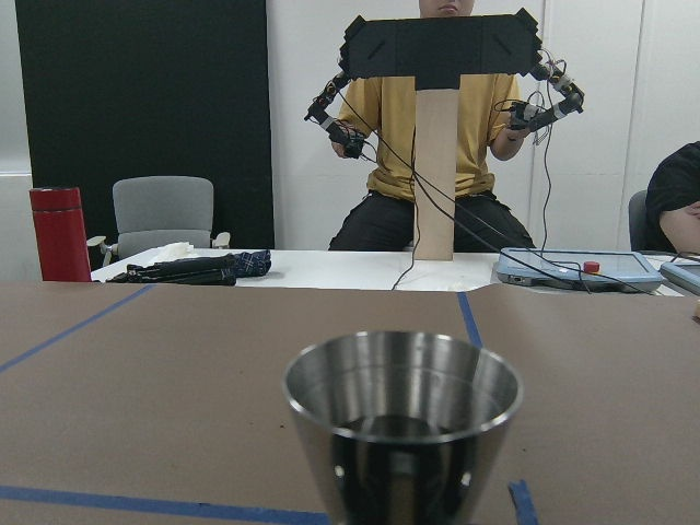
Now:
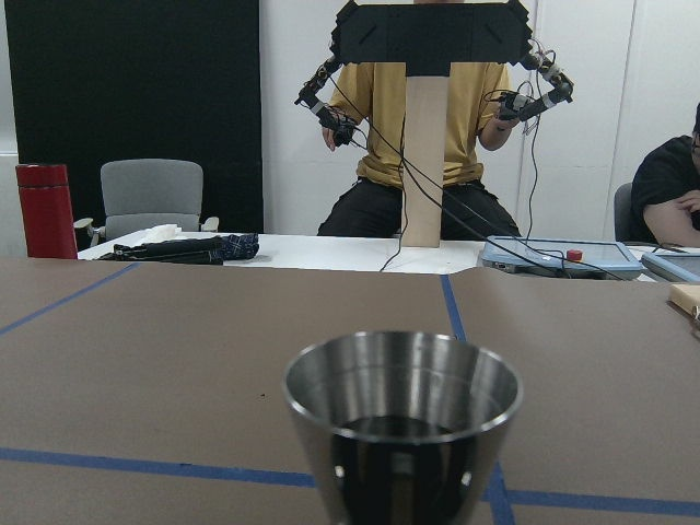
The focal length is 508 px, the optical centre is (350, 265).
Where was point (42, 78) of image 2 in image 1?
[55, 98]
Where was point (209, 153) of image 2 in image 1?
[220, 169]
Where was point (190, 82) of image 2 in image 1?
[200, 99]
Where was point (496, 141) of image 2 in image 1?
[507, 151]
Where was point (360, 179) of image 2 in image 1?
[371, 193]
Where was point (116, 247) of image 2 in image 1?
[129, 267]
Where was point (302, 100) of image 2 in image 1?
[311, 115]
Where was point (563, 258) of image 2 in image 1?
[580, 270]
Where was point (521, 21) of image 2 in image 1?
[530, 32]
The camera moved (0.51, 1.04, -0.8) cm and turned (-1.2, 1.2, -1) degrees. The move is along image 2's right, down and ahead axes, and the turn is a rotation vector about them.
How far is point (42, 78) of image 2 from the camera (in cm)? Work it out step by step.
Match in image 1: (55, 98)
Lens distortion: small
With the camera's turn undone = (55, 98) rotated by (1.2, -1.2, 1) degrees = (41, 79)
Disparity in x = 41 - 42 = -1 px, too small to triangulate
Depth by eye ≈ 229.9 cm
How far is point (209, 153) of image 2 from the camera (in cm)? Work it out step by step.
Match in image 1: (220, 169)
Lens distortion: small
With the camera's turn undone = (220, 169) rotated by (1.2, -1.2, 1) degrees = (210, 155)
Disparity in y = 155 - 153 = 2 px, too small to triangulate
Depth by eye ≈ 236.5 cm
